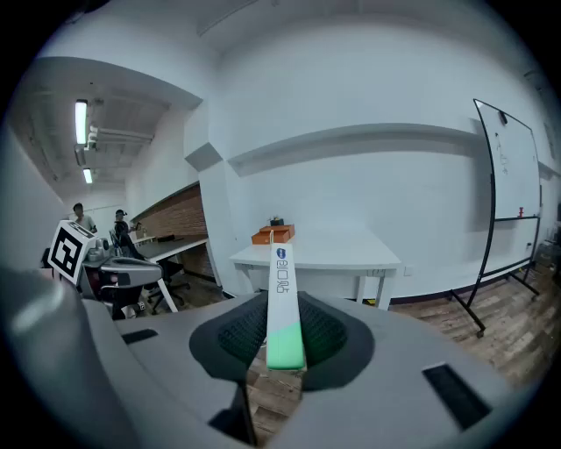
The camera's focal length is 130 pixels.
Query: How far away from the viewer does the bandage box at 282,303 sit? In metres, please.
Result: It's 0.094m away.
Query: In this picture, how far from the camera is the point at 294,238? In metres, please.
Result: Roughly 0.974m from the viewpoint.
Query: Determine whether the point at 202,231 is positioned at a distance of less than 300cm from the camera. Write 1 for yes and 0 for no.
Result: 1
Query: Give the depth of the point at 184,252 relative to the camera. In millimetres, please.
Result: I'd estimate 2171mm.
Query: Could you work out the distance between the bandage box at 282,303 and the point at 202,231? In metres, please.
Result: I'd say 2.135m.
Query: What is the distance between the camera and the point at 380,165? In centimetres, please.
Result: 82.1cm from the camera.
